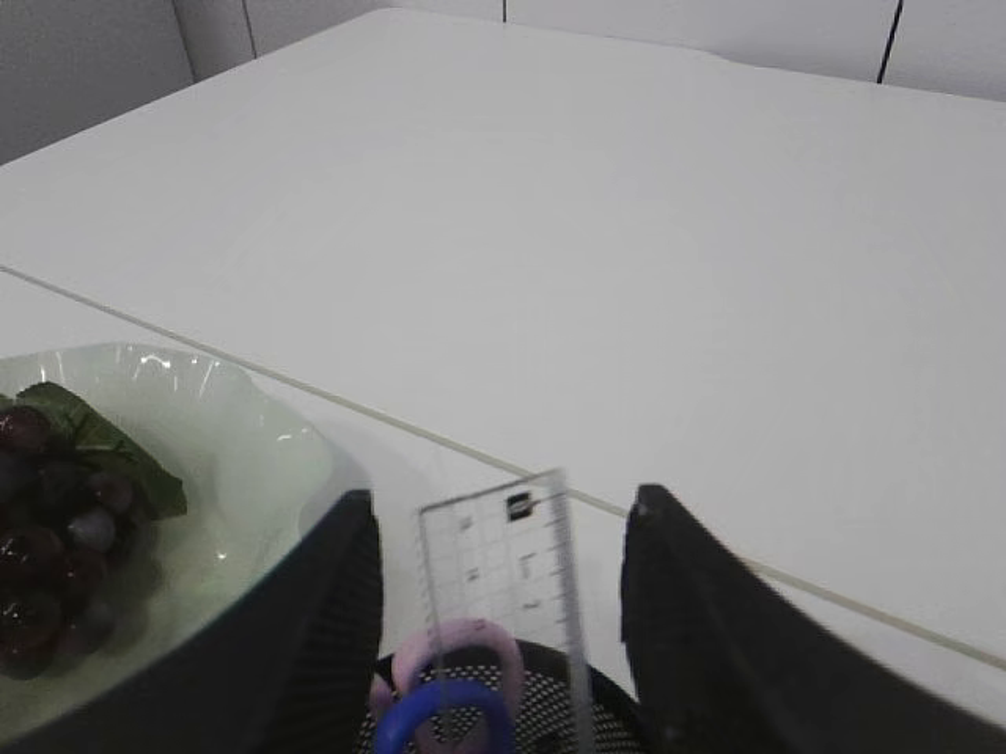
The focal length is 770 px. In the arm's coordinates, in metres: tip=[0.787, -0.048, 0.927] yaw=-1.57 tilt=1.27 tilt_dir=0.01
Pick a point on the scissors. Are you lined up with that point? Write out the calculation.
Scissors: pixel (406, 718)
Where the gripper would land, going straight down: below the image
Offset right in the image ≈ -0.016 m
Offset up in the image ≈ -0.015 m, ignoring height (the point only appears above the landing spot because of the viewpoint)
Image right, in the arm's axes = (cos(yaw), sin(yaw)) = (cos(-1.57), sin(-1.57)) = (0.001, -1.000)
Image up, in the arm's axes = (-sin(yaw), cos(yaw)) = (1.000, 0.001)
Move = offset right × image right + offset up × image up = -0.016 × (0.001, -1.000) + (-0.015) × (1.000, 0.001) = (-0.015, 0.016) m
New position = tip + move = (0.787, -0.048) + (-0.015, 0.016) = (0.772, -0.032) m
Distance to move = √((-0.015)² + 0.016²) = 0.022 m
Lined up (within 0.02 m)? 0.022 ≥ 0.02, so no
